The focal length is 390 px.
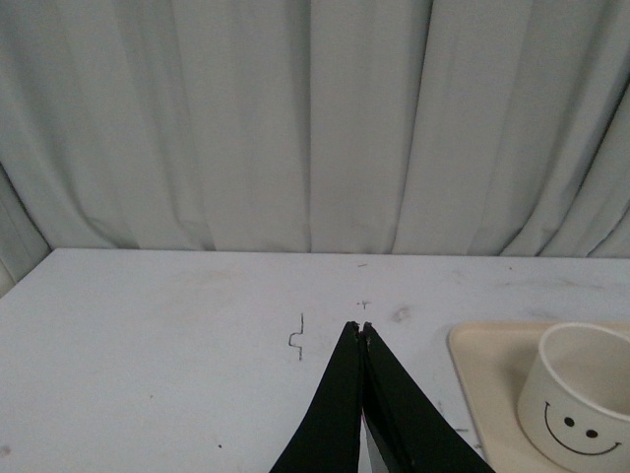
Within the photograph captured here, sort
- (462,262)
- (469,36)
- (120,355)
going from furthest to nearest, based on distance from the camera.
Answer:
(462,262), (120,355), (469,36)

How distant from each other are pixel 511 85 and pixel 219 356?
1.407ft

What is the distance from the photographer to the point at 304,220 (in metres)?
0.544

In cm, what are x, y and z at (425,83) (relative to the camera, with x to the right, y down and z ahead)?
(11.9, -17.0, 41.8)

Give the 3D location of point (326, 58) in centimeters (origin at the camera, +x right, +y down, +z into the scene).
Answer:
(1.2, -19.1, 40.8)

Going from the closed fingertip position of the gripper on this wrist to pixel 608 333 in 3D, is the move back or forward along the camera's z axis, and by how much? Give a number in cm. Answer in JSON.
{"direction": "forward", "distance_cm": 22.8}

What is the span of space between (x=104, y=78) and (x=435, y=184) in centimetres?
40.1

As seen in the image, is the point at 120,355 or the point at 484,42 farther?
the point at 120,355

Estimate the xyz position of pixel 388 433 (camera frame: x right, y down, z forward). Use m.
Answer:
(0.013, 0.034, 0.069)

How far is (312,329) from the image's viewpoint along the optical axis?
458mm

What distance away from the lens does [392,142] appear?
1.519 feet

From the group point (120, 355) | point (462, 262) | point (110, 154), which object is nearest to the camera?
point (120, 355)

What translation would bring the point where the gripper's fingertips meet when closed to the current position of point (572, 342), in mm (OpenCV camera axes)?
(219, 67, 243)

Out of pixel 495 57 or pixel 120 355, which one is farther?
pixel 120 355

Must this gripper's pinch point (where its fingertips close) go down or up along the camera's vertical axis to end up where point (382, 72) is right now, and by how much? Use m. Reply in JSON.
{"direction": "up", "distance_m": 0.202}

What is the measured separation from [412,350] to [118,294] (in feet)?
1.245

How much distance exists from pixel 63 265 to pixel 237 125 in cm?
34.5

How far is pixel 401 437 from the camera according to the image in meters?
0.064

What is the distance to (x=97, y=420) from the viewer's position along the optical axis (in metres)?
0.363

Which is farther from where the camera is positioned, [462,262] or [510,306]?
[462,262]

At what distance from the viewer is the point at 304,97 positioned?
44.3cm

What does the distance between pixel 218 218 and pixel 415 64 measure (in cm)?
31.4

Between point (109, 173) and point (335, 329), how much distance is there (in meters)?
0.350

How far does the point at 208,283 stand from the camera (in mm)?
531

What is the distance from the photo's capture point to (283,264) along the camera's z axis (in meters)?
0.565

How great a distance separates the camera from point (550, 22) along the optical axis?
38.9 cm

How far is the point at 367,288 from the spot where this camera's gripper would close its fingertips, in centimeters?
42.4
